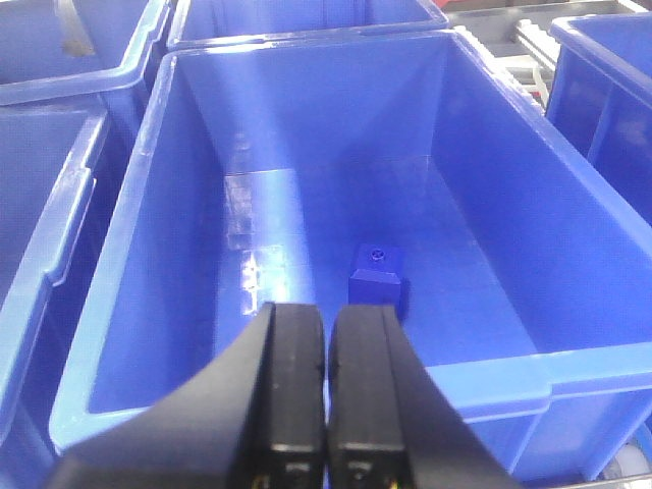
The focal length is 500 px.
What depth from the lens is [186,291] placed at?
459 millimetres

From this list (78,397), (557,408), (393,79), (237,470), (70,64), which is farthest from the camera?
(70,64)

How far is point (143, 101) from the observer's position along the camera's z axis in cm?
51.6

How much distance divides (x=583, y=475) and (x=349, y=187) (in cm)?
40.0

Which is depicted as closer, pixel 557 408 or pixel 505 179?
pixel 557 408

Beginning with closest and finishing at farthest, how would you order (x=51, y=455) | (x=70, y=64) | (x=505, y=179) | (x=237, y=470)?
(x=237, y=470)
(x=51, y=455)
(x=505, y=179)
(x=70, y=64)

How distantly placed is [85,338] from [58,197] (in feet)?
0.493

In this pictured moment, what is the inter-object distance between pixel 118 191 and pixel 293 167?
0.268m

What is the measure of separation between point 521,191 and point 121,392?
1.185 ft

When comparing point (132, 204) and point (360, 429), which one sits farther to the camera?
point (132, 204)

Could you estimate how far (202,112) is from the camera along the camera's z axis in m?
0.627

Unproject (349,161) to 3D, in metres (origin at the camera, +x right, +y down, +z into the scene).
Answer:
(0.046, -0.084, 0.690)

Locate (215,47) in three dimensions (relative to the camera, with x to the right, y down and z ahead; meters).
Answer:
(-0.120, -0.208, 0.597)

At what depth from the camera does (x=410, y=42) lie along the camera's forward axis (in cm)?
60.1

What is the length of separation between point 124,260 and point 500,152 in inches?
14.05

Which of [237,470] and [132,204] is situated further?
[132,204]

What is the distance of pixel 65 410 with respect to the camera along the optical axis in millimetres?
239

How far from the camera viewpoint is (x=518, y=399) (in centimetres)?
24.0

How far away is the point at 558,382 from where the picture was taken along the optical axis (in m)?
0.245

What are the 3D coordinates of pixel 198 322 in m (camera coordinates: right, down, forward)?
(-0.111, 0.094, 0.472)

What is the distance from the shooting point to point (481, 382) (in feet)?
0.803

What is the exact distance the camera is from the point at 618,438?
30.9 centimetres

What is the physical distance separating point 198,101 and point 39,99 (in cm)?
18.1
